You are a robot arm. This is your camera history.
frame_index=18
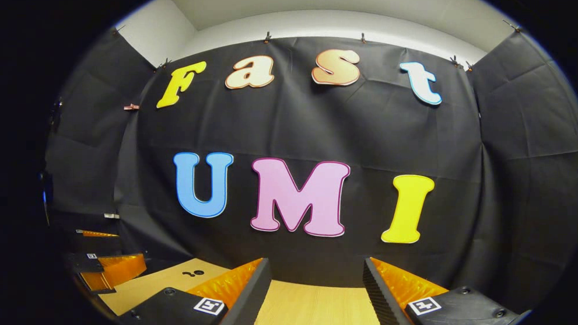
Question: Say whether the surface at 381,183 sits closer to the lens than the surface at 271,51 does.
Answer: yes

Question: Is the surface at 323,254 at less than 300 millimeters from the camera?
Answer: no

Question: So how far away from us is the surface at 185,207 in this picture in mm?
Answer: 740

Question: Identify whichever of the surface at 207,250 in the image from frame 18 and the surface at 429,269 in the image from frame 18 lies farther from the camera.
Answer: surface at 207,250 in the image from frame 18

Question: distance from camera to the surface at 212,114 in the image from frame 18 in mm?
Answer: 755

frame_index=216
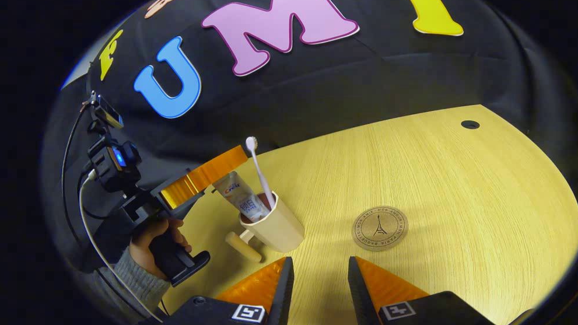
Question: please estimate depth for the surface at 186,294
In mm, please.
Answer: 310

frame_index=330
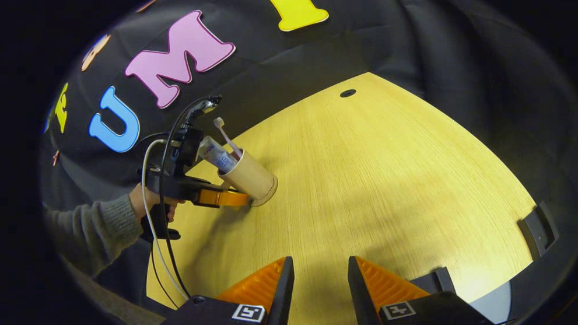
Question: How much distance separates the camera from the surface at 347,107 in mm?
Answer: 478

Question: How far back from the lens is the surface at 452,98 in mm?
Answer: 415

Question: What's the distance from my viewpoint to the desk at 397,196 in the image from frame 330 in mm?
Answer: 229

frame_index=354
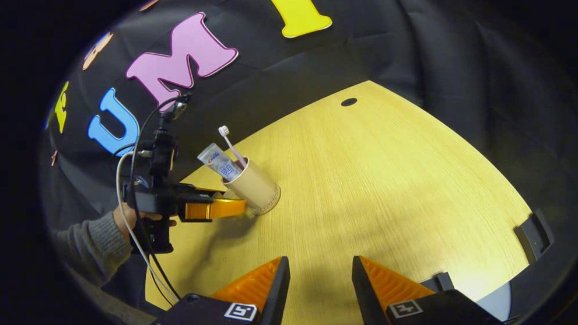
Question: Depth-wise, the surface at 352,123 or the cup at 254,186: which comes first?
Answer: cup at 254,186

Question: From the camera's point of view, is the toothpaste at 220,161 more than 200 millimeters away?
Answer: yes

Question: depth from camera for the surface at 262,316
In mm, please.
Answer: 64

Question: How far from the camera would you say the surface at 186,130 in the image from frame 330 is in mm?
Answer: 288

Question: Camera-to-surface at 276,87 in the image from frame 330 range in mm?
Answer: 630

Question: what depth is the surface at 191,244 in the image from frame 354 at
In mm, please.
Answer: 455

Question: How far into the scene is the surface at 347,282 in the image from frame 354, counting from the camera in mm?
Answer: 191

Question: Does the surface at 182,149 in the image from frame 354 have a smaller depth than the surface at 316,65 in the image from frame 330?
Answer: no

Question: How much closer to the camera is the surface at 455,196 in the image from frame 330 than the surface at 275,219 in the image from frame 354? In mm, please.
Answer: 186

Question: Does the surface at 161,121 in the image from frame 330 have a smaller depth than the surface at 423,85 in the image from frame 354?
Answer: no

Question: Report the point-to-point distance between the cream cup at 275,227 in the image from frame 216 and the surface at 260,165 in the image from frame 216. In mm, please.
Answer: 432

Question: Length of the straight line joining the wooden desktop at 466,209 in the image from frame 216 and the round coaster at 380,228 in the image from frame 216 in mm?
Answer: 151

